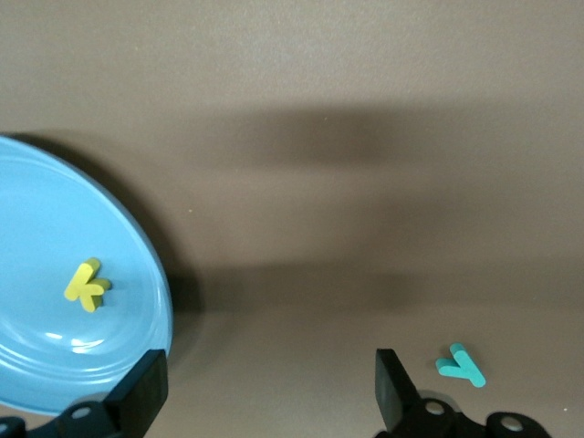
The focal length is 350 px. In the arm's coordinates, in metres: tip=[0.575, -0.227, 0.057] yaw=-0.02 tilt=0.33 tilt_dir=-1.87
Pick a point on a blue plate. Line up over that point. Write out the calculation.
Blue plate: at (64, 353)
Where the gripper would land: (287, 282)
Gap right in the image ~ -0.162 m
Gap up in the image ~ -0.061 m
Image right, in the arm's axes = (cos(yaw), sin(yaw)) = (cos(-0.02), sin(-0.02)) = (1.000, -0.020)
Image up, in the arm's axes = (-sin(yaw), cos(yaw)) = (0.020, 1.000)
Move = gap right * image right + gap up * image up = -0.162 * (1.000, -0.020) + (-0.061) * (0.020, 1.000) = (-0.163, -0.058) m
Goal = tip + move = (0.575, -0.227) + (-0.163, -0.058) = (0.412, -0.285) m
Distance to move = sqrt((-0.163)**2 + (-0.058)**2) = 0.173 m
Lined up to begin with (within 0.02 m)? 0.173 >= 0.02, so no
